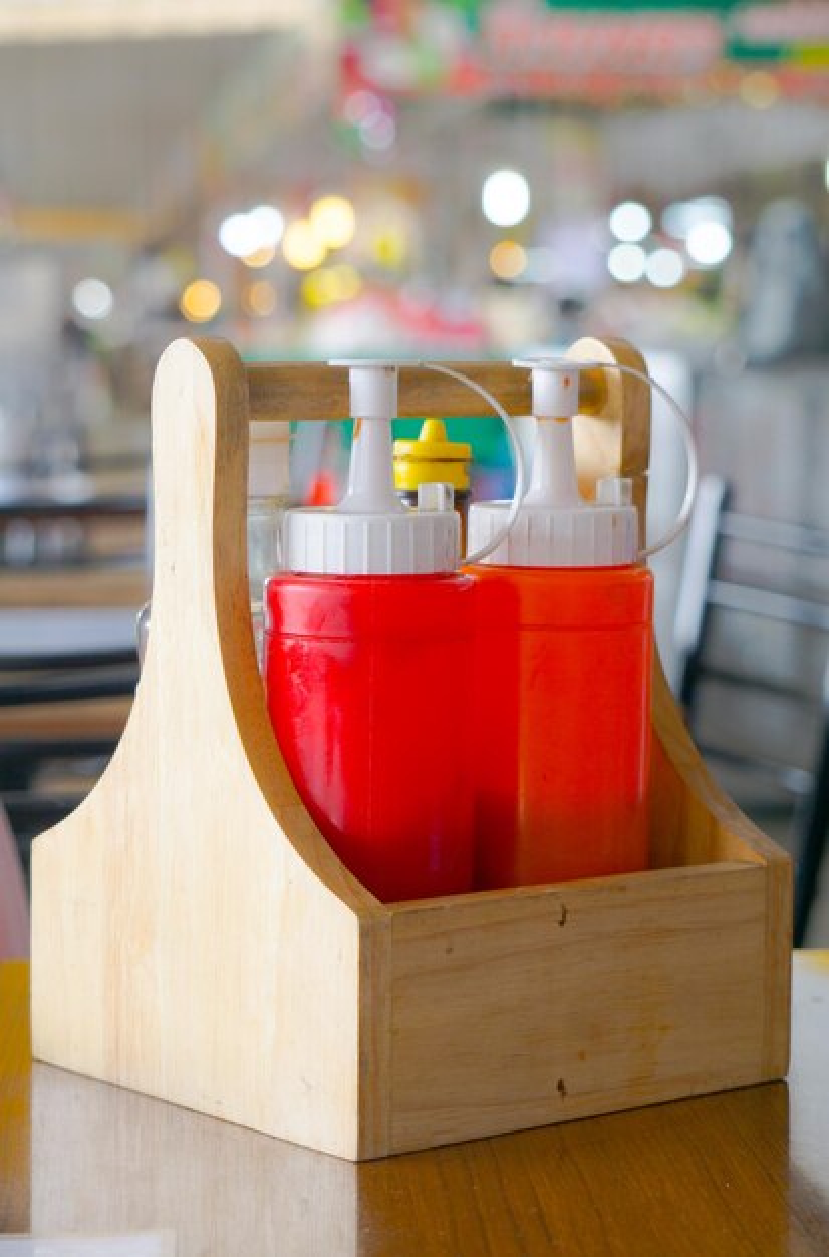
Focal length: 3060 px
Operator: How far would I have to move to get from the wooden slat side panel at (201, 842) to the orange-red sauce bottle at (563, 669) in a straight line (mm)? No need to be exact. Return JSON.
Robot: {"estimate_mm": 119}
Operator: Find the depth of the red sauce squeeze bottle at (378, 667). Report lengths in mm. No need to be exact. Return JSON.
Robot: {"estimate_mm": 871}
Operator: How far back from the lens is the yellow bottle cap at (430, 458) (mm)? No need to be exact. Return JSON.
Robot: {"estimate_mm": 944}
